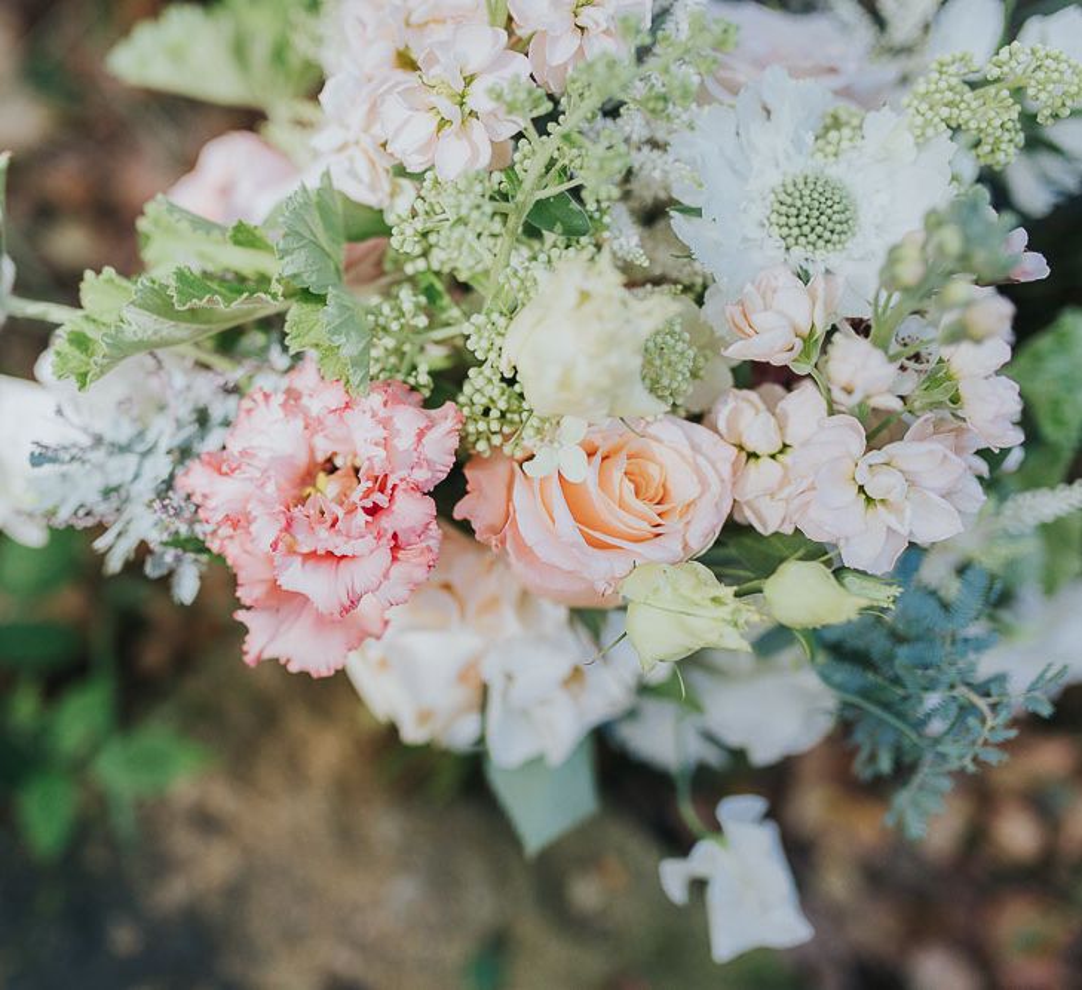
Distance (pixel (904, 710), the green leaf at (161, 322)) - 22 centimeters
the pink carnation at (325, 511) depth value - 38 centimeters
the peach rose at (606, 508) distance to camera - 38 centimeters
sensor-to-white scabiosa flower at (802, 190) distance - 40 centimeters
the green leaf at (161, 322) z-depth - 39 centimeters
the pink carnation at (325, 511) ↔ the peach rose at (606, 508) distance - 7 centimeters
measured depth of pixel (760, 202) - 40 centimeters
